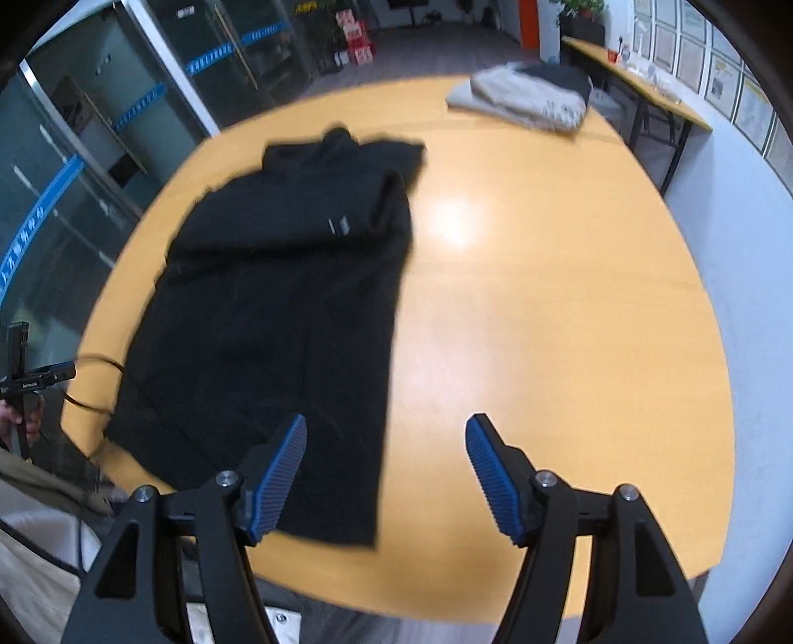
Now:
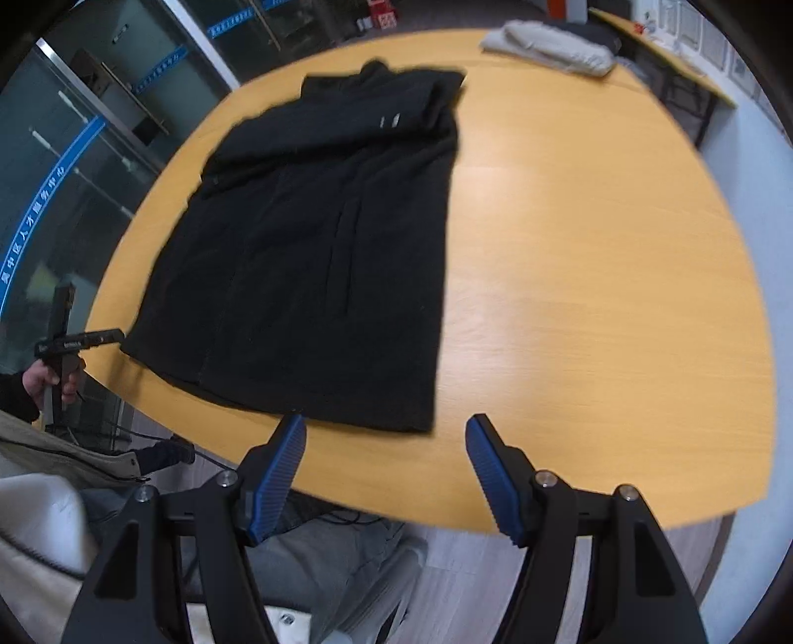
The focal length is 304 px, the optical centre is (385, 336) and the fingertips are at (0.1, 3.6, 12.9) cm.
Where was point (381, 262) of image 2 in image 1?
[330, 391]
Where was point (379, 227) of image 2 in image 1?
[329, 352]
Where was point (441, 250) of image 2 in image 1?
[386, 380]
